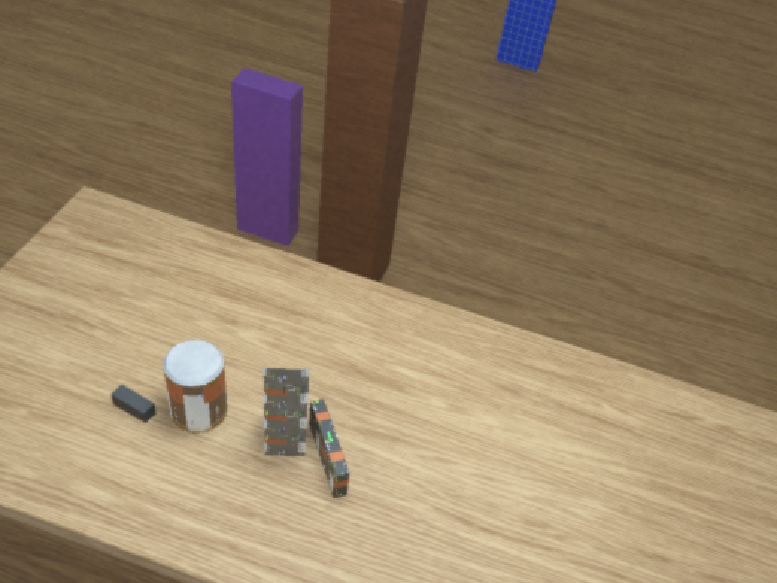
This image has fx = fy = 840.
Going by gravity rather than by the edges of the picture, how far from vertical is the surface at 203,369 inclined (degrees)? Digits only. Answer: 89
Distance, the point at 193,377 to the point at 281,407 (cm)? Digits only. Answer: 11.5
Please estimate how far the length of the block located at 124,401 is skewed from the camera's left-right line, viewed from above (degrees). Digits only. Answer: 31
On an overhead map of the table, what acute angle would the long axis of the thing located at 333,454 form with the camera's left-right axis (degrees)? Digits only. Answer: 72
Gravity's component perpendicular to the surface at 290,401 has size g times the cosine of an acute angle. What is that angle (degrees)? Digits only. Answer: 90
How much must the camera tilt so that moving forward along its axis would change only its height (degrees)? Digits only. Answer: 45
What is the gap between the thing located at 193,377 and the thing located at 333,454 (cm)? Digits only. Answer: 11.1
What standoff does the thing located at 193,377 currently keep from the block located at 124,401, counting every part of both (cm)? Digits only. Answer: 1.8
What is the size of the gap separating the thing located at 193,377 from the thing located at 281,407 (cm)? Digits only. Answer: 5.3
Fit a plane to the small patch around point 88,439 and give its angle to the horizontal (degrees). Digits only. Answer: 0
